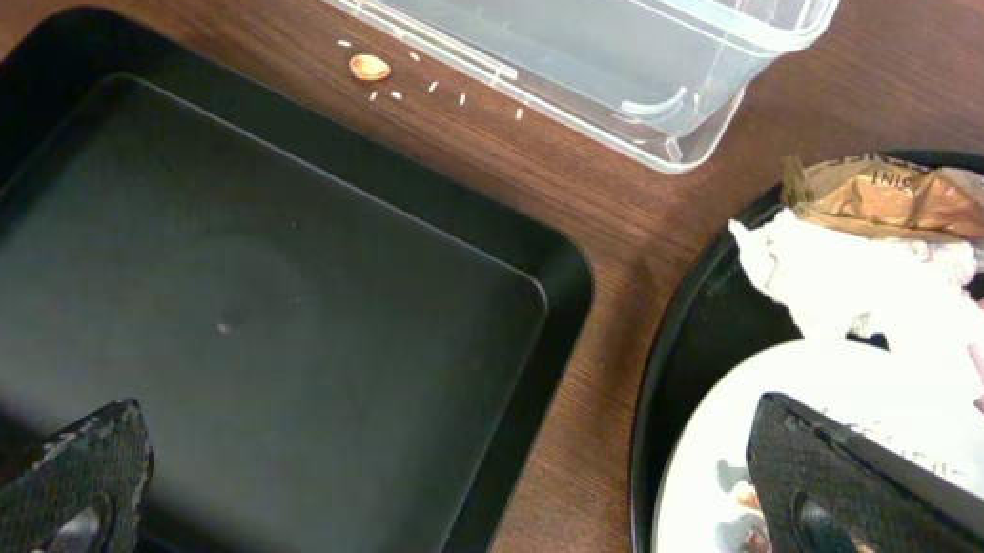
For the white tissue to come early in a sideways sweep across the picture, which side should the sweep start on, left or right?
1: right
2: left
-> 1: right
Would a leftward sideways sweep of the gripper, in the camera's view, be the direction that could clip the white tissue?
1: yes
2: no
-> 2: no
